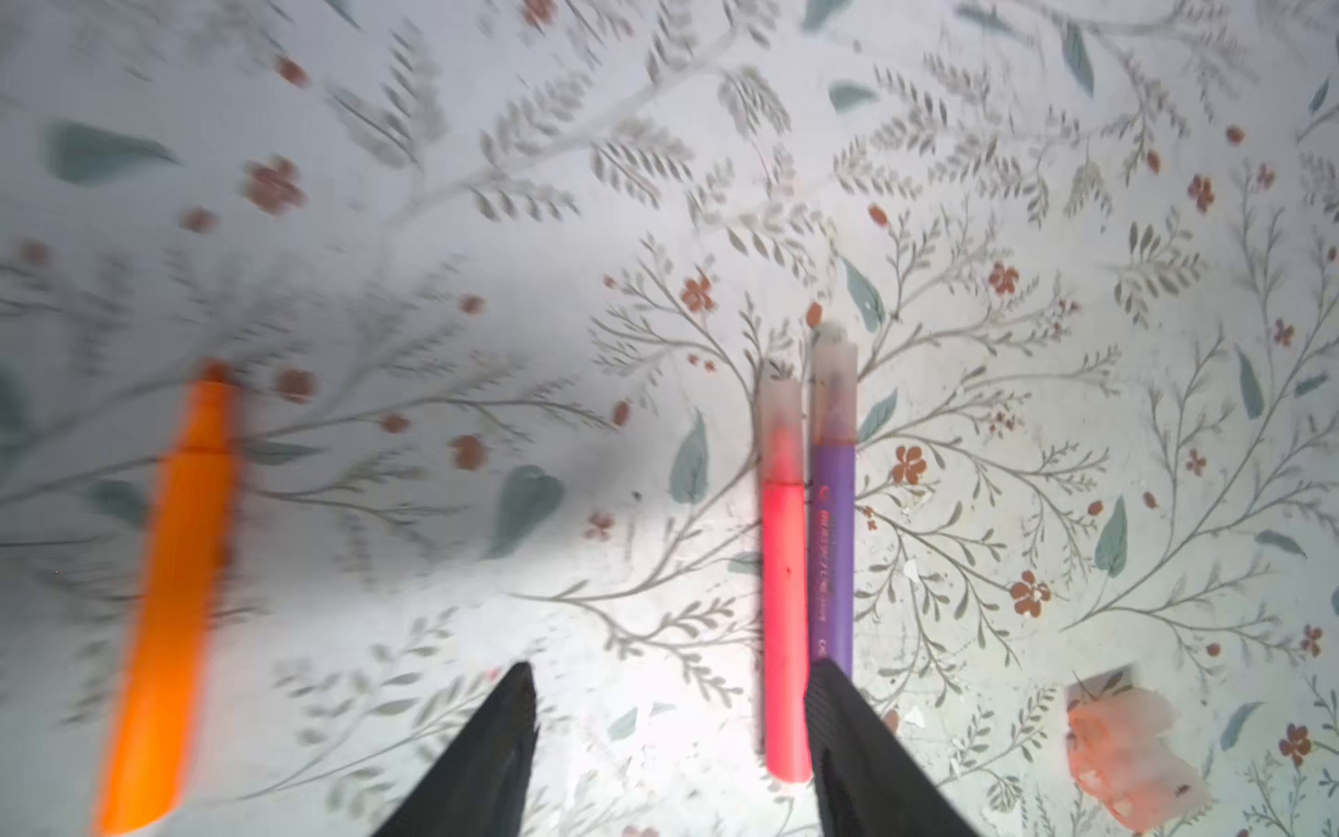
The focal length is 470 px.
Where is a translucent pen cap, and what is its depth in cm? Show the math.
Pixel: (834, 350)
Opposite edges: (833, 325), (833, 443)
Size in pixels = 443 - 325 = 118 px
Actual size: about 4.6 cm
Distance = focal length * actual size / size in pixels = 470 * 4.6 / 118 = 18.3 cm
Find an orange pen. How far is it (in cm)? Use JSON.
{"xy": [155, 722], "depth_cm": 12.6}
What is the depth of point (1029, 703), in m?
0.194
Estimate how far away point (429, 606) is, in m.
0.152
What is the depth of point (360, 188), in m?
0.156
